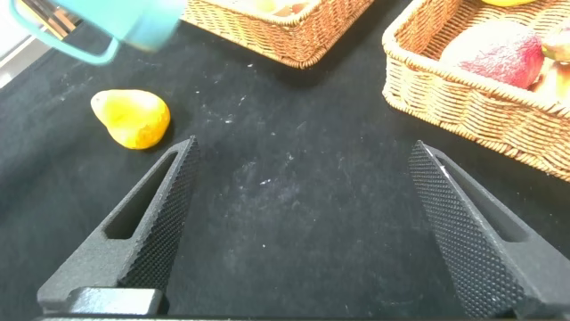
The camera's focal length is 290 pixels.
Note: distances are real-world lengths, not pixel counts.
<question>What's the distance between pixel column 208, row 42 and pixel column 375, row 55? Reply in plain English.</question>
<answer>The real-world distance between pixel column 208, row 42 and pixel column 375, row 55 is approximately 257 mm.</answer>
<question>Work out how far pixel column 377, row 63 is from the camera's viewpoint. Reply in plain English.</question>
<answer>The z-distance from the camera to pixel column 377, row 63 is 327 mm.</answer>
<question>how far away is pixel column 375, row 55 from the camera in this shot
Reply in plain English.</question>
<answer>Measured from the camera, pixel column 375, row 55 is 334 mm away.</answer>
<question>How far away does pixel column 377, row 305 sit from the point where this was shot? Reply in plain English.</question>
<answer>The estimated depth of pixel column 377, row 305 from the camera is 214 mm.</answer>
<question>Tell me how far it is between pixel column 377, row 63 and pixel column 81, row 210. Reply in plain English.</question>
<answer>Taking depth into account, pixel column 377, row 63 and pixel column 81, row 210 are 393 mm apart.</answer>
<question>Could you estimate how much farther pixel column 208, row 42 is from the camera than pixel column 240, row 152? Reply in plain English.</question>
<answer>Behind pixel column 240, row 152, at a greater camera distance, sits pixel column 208, row 42, by 124 mm.</answer>
